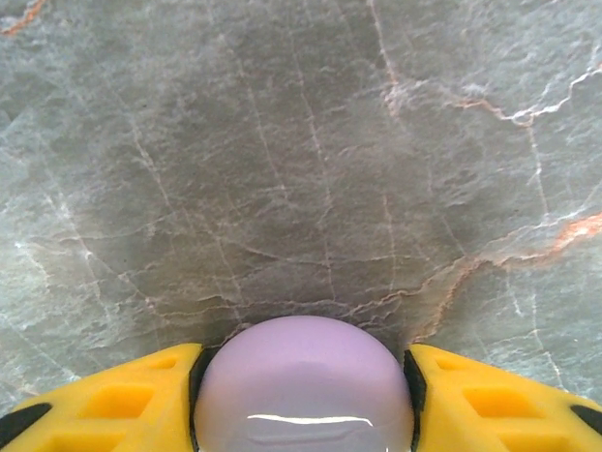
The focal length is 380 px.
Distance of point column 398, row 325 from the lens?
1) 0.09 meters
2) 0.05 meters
1) 0.09 meters
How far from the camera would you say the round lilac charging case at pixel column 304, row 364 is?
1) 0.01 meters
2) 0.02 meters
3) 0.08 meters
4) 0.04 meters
3) 0.08 meters
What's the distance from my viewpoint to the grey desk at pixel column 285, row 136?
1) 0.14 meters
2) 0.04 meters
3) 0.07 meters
3) 0.07 meters
